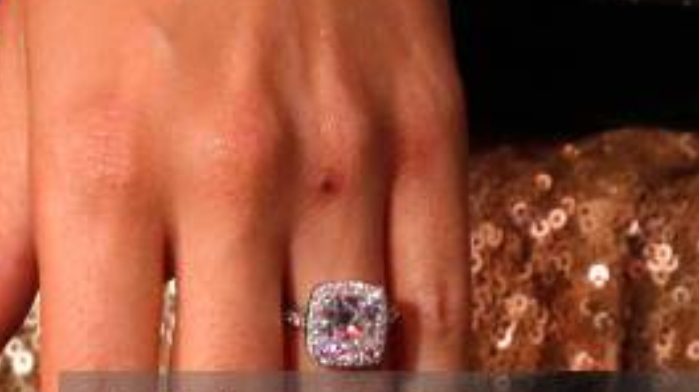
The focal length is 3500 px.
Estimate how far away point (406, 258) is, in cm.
60.1
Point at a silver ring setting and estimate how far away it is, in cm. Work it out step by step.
Position in the image: (345, 324)
Edge pixels: (284, 319), (390, 324)
Span in the image = √((390 − 284)² + (324 − 319)²) = 106 px
Real span ≈ 1.8 cm
Distance = focal length × real span / span in the image = 3500 × 1.8 / 106 = 59.4 cm
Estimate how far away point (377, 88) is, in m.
0.598
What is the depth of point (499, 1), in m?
0.751
